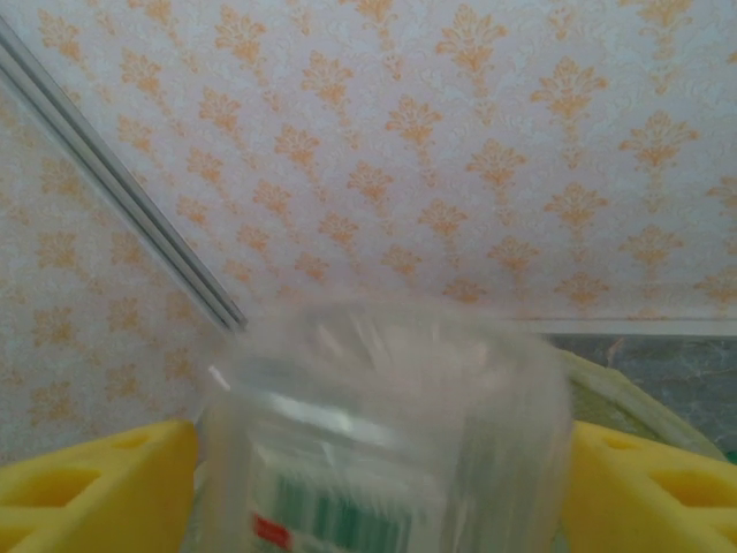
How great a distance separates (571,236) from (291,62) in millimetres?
346

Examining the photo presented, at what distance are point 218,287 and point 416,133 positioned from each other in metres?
0.46

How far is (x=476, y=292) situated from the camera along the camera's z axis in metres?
0.60

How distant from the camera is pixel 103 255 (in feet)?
2.02

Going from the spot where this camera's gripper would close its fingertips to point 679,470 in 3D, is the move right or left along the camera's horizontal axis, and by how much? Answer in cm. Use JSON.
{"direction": "right", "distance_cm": 4.8}

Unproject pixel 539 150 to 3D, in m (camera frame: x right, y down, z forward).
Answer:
(0.161, -0.118, 0.433)

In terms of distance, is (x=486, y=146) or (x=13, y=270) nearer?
(x=486, y=146)

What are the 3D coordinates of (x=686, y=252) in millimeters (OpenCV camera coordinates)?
(327, -21, 464)

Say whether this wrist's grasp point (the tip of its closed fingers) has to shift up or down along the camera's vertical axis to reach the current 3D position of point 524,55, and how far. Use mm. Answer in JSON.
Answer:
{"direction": "up", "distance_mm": 218}

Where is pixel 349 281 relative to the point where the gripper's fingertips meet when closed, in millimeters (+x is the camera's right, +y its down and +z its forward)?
(-35, -22, 566)

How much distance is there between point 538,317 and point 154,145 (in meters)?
0.55

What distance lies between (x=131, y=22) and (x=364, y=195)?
0.30 m

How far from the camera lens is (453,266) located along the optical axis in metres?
0.58

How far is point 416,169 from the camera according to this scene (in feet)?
1.61

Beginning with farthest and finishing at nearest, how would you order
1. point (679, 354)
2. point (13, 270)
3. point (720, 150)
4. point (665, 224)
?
point (13, 270)
point (679, 354)
point (665, 224)
point (720, 150)

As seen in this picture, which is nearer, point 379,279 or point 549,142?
point 549,142

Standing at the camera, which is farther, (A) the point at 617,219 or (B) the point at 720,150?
(A) the point at 617,219

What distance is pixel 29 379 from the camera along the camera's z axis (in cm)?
52.8

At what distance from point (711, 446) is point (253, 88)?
0.48m

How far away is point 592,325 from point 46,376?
0.67 meters

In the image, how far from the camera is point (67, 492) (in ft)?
0.23

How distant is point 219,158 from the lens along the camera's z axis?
1.836 ft

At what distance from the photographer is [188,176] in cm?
60.0

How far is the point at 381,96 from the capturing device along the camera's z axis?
17.34 inches

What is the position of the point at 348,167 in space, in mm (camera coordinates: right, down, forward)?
(-28, -120, 514)

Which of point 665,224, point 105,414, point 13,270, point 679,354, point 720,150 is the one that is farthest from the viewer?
point 105,414

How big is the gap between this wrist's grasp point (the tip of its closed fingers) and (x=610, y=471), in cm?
4.4
